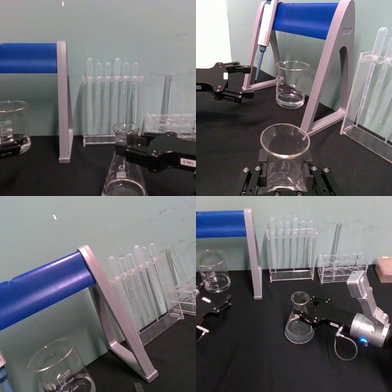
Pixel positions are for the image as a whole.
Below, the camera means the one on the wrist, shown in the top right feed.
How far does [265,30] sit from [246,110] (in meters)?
0.216

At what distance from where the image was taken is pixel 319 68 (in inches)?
13.62

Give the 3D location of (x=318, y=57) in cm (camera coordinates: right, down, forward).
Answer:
(7.0, -11.7, 50.7)

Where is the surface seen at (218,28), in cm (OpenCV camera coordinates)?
(-39.7, -36.8, 88.3)

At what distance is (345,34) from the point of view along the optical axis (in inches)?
13.14

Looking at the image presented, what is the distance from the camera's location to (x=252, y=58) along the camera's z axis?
51.3 cm

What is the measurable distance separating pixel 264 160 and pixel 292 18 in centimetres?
35.5

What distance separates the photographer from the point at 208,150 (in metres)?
0.321

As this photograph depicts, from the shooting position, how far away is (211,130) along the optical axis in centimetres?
37.3

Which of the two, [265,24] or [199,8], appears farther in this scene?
[199,8]

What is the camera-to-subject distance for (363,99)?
37.3 centimetres

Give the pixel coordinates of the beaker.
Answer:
(292, 84)

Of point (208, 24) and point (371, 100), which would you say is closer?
point (371, 100)

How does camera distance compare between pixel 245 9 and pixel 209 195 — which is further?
pixel 245 9

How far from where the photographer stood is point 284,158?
138 mm

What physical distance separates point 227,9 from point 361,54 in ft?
2.643

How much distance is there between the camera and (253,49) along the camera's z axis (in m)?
0.498

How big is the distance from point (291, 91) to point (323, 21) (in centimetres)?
19.4
